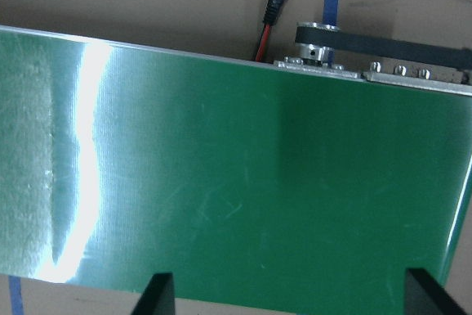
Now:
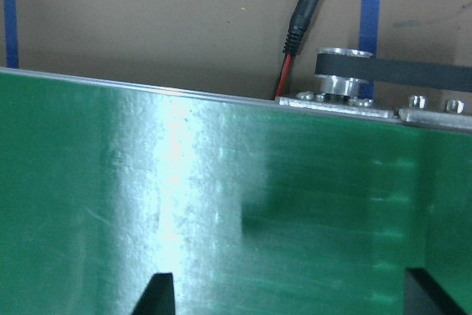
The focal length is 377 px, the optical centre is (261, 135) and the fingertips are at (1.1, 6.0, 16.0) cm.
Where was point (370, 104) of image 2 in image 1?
[343, 67]
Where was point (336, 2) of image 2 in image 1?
out of view
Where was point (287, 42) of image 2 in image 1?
[267, 13]
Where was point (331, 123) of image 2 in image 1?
[318, 82]
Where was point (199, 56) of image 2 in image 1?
[187, 20]
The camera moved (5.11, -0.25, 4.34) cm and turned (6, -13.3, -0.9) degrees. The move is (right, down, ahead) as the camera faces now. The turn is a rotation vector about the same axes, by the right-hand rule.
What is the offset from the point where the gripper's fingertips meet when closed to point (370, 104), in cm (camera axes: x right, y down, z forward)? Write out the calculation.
Same point in image 1: (343, 67)
Lens distortion: small
Without the rotation = (343, 67) rotated by (-6, 13.3, 0.9) degrees = (440, 106)
Disparity in x = 440 − 370 = 70 px
Pixels from centre = 440 − 261 = 179 px
Depth = (focal length × move right − pixels from centre × move ahead) ÷ disparity = (377 × 5.11 − 179 × 4.34) ÷ 70 = (1926.47 − 776.86) ÷ 70 = 1149.61 ÷ 70 = 16.4 cm
Right of the camera = (x − centre x) × depth ÷ focal length = (370 − 261) × 16.4 ÷ 377 = 4.7 cm
Down from the camera = (y − centre y) × depth ÷ focal length = (104 − 135) × 16.4 ÷ 377 = -1.3 cm
Offset = (right, down, depth) − fingertips = (4.7, -1.3, 16.4) − (1.1, 6.0, 16.0) = (3.6, -7.3, 0.4) cm
If I closed now, would that point be between the fingertips? no
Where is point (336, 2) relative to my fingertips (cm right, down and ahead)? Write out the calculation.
Same point in image 1: out of view, so can't triangulate
Estimated depth ≈ 21.6 cm
Right of the camera = (x − centre x) × depth ÷ focal length = (336 − 261) × 21.6 ÷ 377 = 4.3 cm
Down from the camera = (y − centre y) × depth ÷ focal length = (2 − 135) × 21.6 ÷ 377 = -7.6 cm
Offset = (right, down, depth) − fingertips = (4.3, -7.6, 21.6) − (1.1, 6.0, 16.0) = (3.2, -13.6, 5.6) cm
If I closed now, would that point be between the fingertips? no
